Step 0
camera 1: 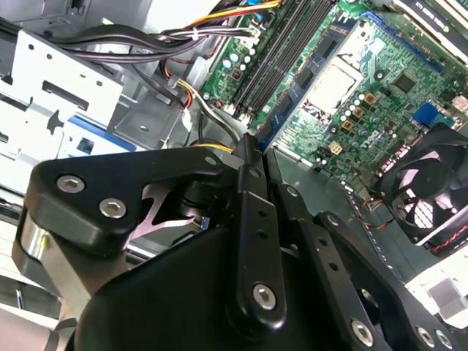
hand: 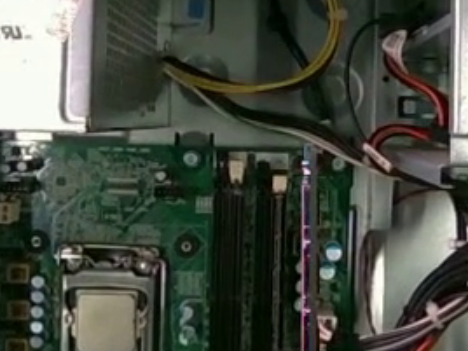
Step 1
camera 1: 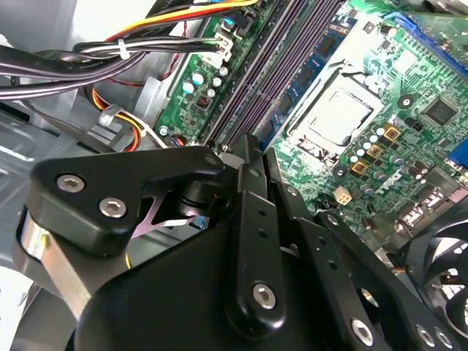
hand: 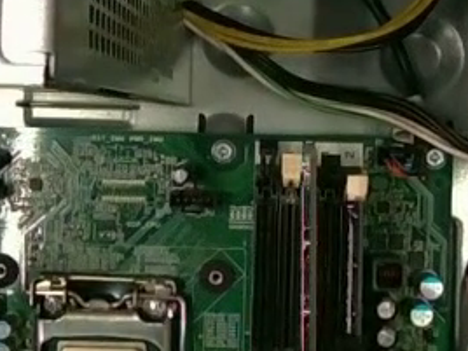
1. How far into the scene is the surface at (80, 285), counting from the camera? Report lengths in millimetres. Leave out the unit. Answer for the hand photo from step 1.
244
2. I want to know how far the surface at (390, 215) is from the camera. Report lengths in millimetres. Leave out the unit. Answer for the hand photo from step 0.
355
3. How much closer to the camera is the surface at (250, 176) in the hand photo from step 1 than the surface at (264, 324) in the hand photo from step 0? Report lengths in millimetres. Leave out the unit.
105
